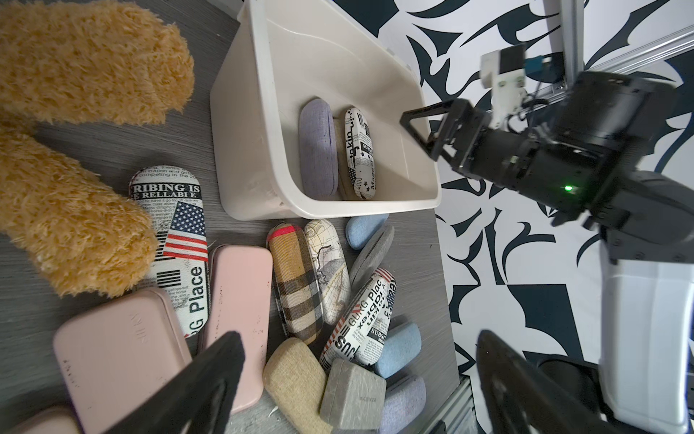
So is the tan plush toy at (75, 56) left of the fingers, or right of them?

left

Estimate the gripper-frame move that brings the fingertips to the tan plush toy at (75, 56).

Left: 167 millimetres, up: 99 millimetres, forward: 106 millimetres.

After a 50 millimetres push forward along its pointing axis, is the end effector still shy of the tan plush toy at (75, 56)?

Yep.

